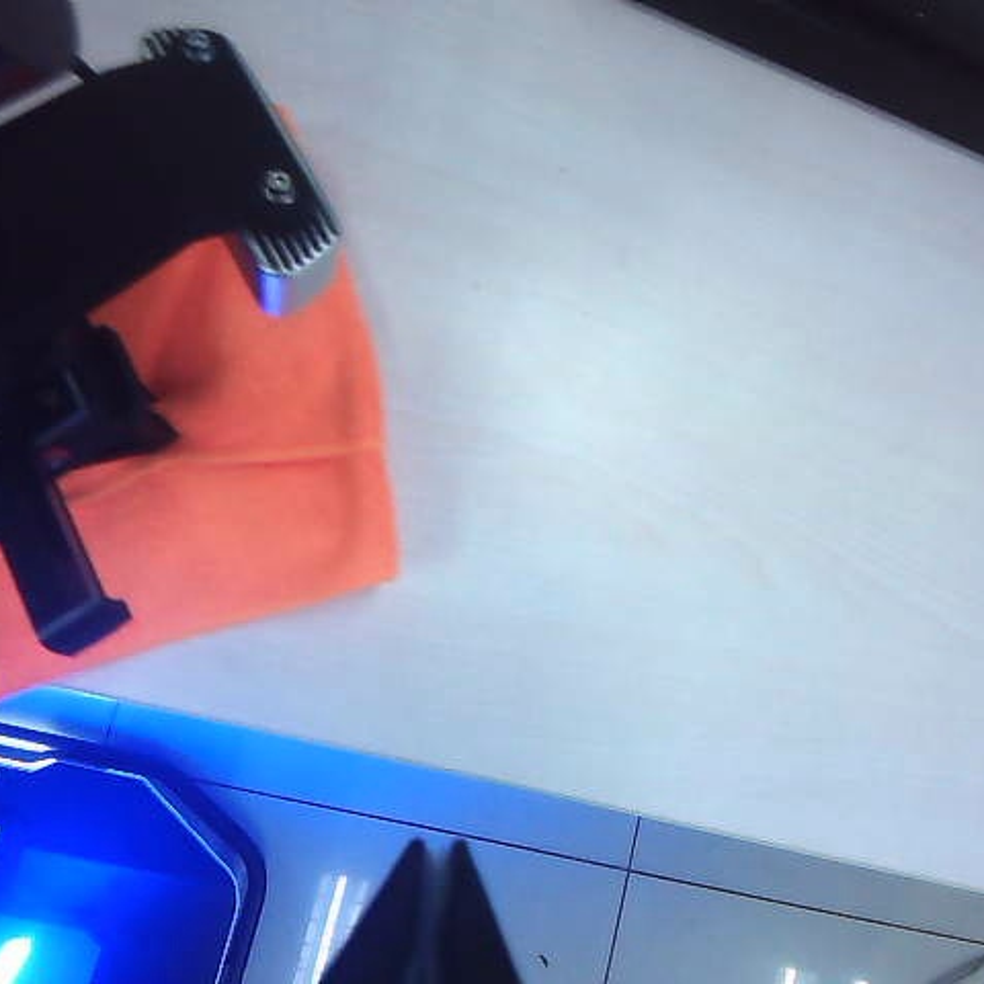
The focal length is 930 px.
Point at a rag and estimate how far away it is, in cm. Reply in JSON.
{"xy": [265, 493], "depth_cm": 32.7}
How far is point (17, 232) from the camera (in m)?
0.199
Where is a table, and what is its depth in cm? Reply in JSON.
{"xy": [718, 411], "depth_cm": 38.2}
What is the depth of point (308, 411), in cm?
33.4
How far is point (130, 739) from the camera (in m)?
0.985
